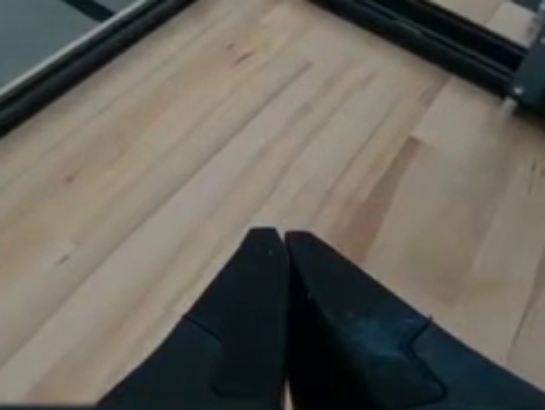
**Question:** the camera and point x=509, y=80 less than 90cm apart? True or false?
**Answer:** True.

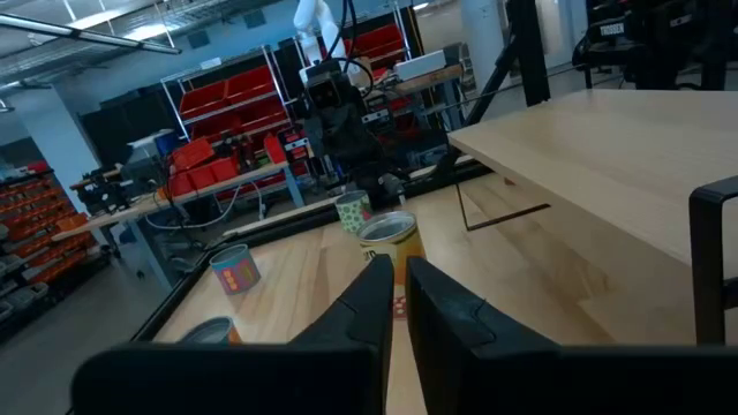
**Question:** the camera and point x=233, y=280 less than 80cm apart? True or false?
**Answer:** True.

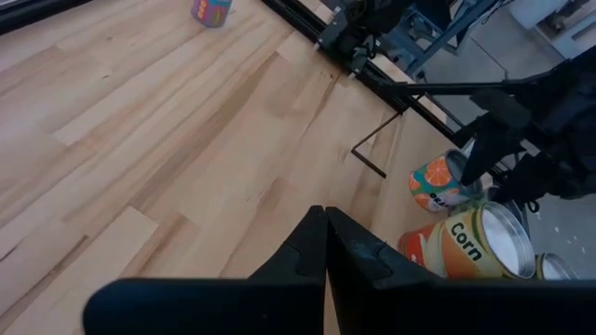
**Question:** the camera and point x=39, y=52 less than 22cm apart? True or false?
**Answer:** False.

